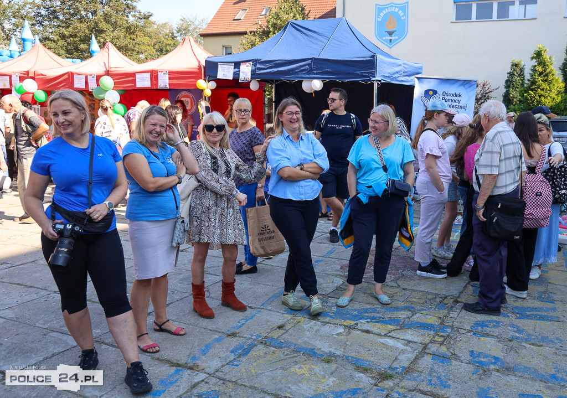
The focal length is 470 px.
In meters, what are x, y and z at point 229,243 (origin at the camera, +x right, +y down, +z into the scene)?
(-0.42, 0.35, 3.67)

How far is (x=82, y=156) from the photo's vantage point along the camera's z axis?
262 centimetres

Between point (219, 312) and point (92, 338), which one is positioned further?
point (219, 312)

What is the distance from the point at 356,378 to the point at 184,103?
966 centimetres

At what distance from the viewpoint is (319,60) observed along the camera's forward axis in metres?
8.55

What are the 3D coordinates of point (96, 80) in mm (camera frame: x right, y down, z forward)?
(-4791, -3029, 11977)

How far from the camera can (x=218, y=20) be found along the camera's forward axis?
37312 mm

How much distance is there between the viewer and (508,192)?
3.83m

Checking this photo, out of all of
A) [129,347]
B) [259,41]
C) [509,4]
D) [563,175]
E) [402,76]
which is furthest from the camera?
[259,41]

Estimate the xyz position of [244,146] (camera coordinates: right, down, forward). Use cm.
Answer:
(-37, -50, 450)

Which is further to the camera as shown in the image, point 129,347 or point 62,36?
point 62,36

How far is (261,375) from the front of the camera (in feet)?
9.50

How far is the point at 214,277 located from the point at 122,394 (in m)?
2.16

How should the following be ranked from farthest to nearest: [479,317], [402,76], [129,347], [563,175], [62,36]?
[62,36] > [402,76] > [563,175] > [479,317] > [129,347]

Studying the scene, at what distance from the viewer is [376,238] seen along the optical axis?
414 cm

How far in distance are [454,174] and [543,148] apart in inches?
36.3

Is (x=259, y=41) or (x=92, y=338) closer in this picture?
(x=92, y=338)

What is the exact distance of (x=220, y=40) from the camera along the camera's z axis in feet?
120

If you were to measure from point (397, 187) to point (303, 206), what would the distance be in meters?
0.78

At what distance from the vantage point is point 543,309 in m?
3.98

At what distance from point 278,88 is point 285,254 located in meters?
7.33

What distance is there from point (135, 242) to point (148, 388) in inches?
36.6

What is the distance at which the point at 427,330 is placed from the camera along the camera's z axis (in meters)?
3.53
